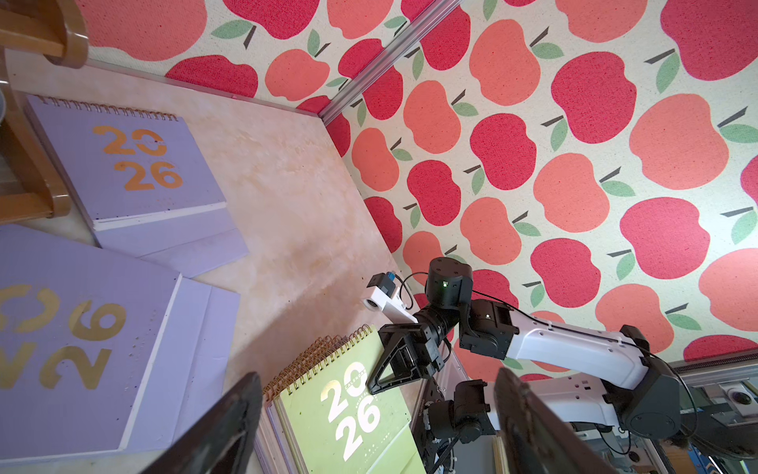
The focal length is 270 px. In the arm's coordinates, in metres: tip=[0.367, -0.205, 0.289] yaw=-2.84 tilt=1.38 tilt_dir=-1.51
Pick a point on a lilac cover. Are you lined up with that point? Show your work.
Lilac cover: pixel (69, 418)
Going straight down, the gripper lands at: (115, 459)
Offset right in the picture ≈ -0.044 m
Offset up in the picture ≈ 0.019 m
Picture right, in the arm's axes = (cos(yaw), sin(yaw)) = (cos(-2.84), sin(-2.84)) = (-0.955, -0.297)
Picture up, in the arm's axes = (-sin(yaw), cos(yaw)) = (0.297, -0.955)
Move = offset right × picture right + offset up × picture up = -0.044 × (-0.955, -0.297) + 0.019 × (0.297, -0.955) = (0.048, -0.005) m
Goal = tip + move = (0.367, -0.205) + (0.048, -0.005) = (0.415, -0.210) m
Length of the move = √(0.048² + (-0.005)²) = 0.048 m
Lined up (within 0.02 m)? 0.048 ≥ 0.02, so no
